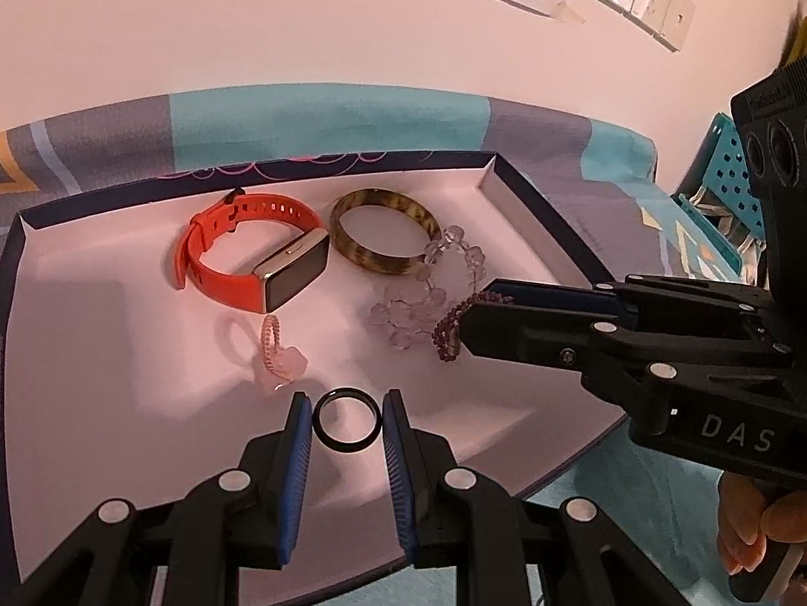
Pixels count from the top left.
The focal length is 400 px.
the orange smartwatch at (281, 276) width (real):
6.6 cm
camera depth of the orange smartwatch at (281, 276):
16.2 cm
